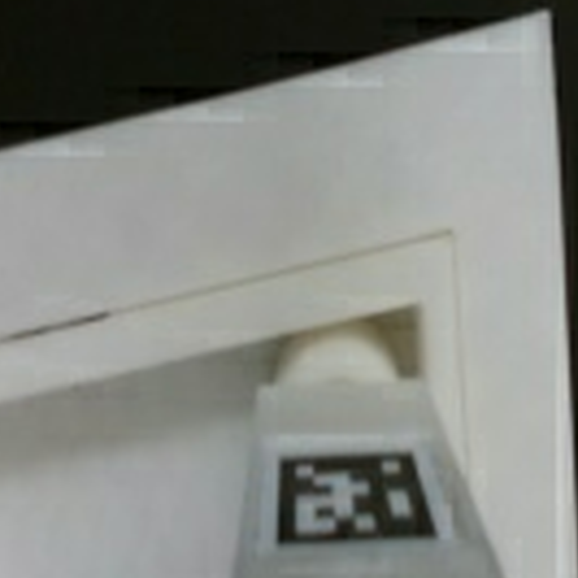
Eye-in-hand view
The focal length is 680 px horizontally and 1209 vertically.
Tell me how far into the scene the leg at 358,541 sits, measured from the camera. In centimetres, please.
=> Around 7.4 cm.
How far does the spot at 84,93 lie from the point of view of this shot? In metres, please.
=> The camera is 0.162 m from the spot at 84,93.
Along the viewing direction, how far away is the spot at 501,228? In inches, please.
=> I'd say 5.1 in.
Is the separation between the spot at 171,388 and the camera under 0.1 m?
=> No.
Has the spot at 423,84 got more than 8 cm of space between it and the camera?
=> Yes.
